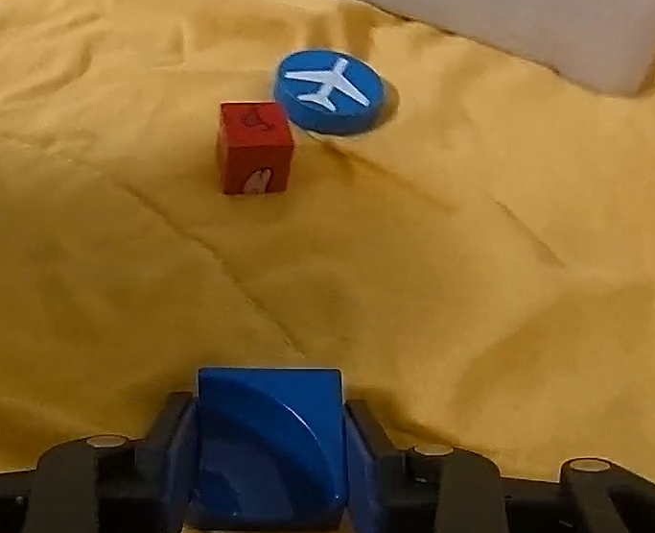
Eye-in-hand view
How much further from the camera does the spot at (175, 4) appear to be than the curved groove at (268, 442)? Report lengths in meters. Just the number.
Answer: 0.131
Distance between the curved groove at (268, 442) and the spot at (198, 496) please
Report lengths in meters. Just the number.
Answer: 0.016
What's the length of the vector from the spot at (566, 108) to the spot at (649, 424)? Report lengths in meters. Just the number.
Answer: 0.132
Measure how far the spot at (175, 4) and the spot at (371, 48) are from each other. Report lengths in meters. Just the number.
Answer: 0.077
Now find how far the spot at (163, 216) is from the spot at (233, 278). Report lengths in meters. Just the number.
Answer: 0.029
